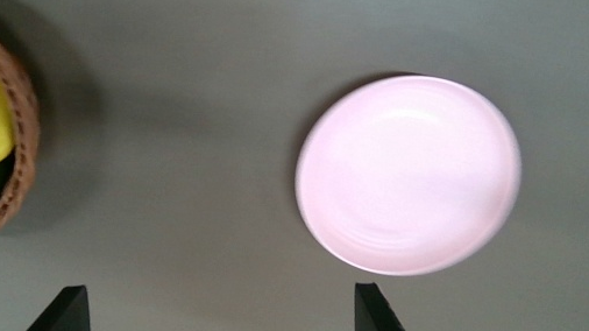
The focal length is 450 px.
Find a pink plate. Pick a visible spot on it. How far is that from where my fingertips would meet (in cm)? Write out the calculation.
Where the fingertips would meet: pixel (222, 291), depth ≈ 16.4 cm
Pink plate: pixel (407, 173), depth ≈ 42.8 cm
Forward = object depth − fingertip depth = 42.8 − 16.4 = 26.4 cm
Right of the fingertips ≈ 15.9 cm
Down from the fingertips ≈ -1.7 cm
Total distance = √(forward² + right² + down²) = √(26.4² + 15.9² + (-1.7)²) = 30.9 cm
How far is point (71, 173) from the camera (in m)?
0.449
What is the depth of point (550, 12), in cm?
38.6
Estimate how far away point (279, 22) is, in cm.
39.7
